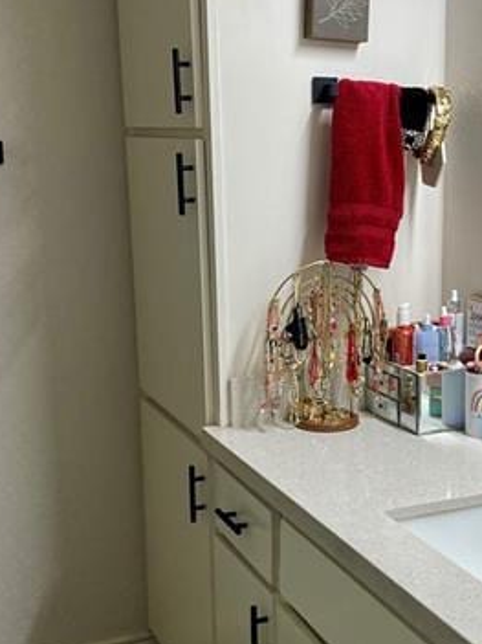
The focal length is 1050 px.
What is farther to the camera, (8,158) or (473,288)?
(8,158)

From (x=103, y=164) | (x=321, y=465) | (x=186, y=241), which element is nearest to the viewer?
(x=321, y=465)

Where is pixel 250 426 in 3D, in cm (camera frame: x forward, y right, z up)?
(214, 2, -21)

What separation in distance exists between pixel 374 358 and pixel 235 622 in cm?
59

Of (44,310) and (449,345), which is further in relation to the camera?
(44,310)

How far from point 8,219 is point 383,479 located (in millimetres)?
1244

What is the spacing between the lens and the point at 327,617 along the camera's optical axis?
1.61 metres

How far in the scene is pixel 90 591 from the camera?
2.79 metres

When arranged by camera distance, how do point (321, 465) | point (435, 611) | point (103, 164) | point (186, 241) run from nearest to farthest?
1. point (435, 611)
2. point (321, 465)
3. point (186, 241)
4. point (103, 164)

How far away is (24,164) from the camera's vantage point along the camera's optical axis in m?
2.56

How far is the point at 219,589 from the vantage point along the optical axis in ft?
7.07

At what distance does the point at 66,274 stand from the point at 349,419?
2.98ft

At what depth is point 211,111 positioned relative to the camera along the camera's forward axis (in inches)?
79.7

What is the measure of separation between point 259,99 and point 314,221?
0.89 ft

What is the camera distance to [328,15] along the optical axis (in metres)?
2.05

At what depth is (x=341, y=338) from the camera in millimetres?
2160

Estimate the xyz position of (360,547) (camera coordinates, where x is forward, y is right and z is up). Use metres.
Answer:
(1.47, 0.17, -0.32)

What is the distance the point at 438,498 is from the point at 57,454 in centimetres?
131

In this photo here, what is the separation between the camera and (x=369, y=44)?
212 cm

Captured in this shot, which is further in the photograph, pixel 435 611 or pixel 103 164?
pixel 103 164

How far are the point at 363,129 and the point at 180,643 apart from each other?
4.25 feet

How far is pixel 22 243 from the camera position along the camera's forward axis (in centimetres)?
259

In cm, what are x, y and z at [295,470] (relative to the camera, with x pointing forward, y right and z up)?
(181, 10, -26)
